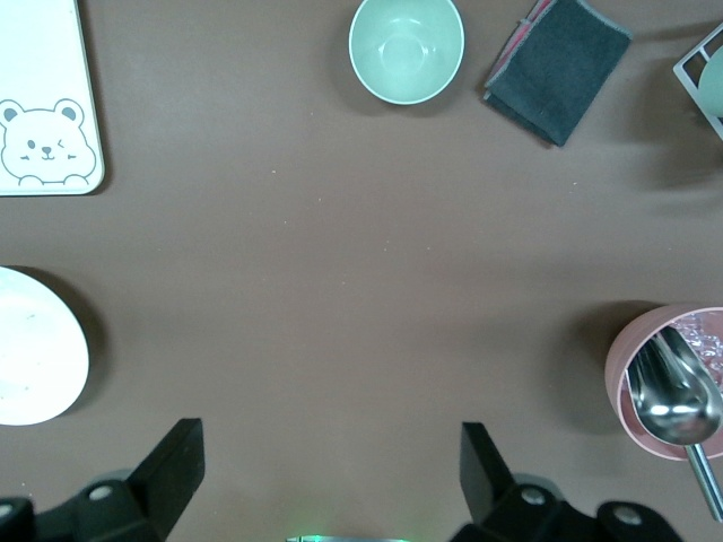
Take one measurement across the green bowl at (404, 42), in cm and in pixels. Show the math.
Real size ≈ 12.2 cm
Edge pixels: (349, 52), (462, 52)
Size in pixels = 462 - 349 = 113 px
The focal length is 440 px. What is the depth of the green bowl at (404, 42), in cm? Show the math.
Depth = focal length * real size / size in pixels = 440 * 12.2 / 113 = 47.5 cm
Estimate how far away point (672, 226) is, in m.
0.550
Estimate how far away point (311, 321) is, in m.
0.585
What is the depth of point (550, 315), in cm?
58.0
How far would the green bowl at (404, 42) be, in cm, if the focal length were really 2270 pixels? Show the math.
Depth = focal length * real size / size in pixels = 2270 * 12.2 / 113 = 245.1 cm
